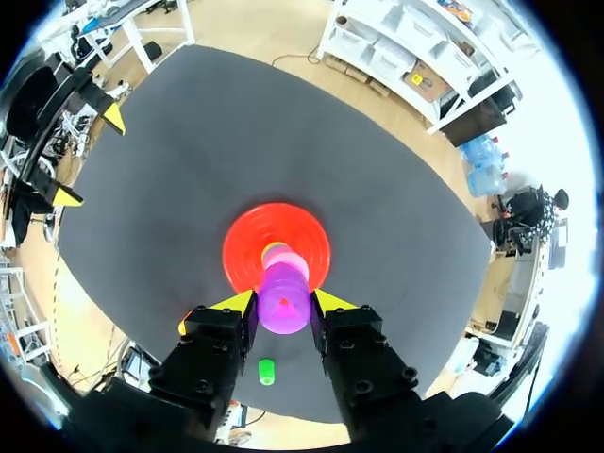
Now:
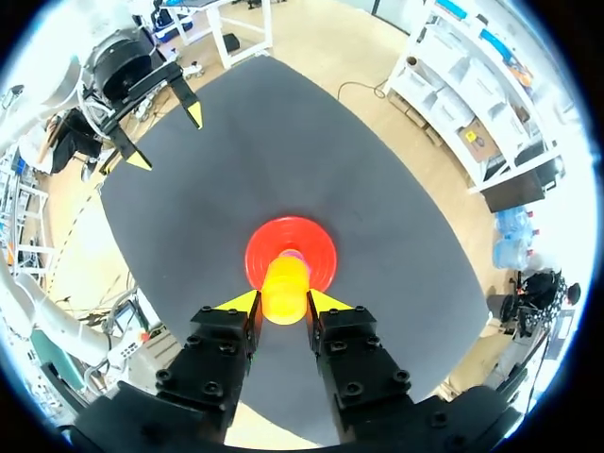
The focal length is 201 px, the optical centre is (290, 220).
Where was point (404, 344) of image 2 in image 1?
[421, 301]
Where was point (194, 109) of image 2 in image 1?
[112, 112]
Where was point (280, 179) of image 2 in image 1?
[236, 166]
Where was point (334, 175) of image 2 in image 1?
[295, 144]
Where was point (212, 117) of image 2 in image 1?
[144, 123]
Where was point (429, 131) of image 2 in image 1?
[374, 84]
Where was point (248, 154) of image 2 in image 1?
[192, 149]
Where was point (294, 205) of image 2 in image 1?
[260, 190]
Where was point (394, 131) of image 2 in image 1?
[337, 92]
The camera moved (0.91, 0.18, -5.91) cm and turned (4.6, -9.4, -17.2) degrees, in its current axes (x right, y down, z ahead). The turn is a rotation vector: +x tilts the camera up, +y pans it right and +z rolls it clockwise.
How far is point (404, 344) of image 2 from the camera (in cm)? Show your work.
In image 1: (421, 301)
Lens distortion: too large to triangulate
Depth ≈ 34.3 cm
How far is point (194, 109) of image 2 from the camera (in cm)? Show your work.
In image 1: (112, 112)
Lens distortion: too large to triangulate
Depth ≈ 21.6 cm
